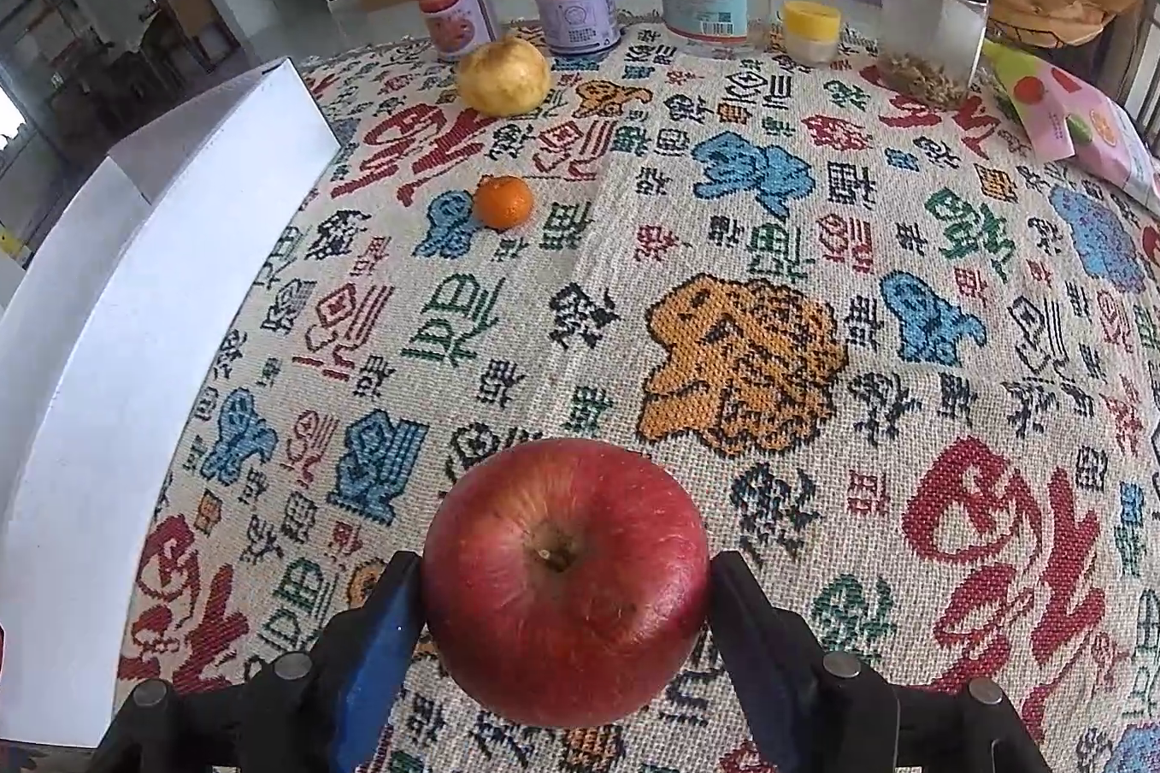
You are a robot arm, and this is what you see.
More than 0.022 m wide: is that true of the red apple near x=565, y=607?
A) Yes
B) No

A

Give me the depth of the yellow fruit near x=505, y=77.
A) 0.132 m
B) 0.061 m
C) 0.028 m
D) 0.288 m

D

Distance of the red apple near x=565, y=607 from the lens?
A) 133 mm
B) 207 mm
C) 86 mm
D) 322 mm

C

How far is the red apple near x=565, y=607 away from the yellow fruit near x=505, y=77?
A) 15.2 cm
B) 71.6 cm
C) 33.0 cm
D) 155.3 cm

C

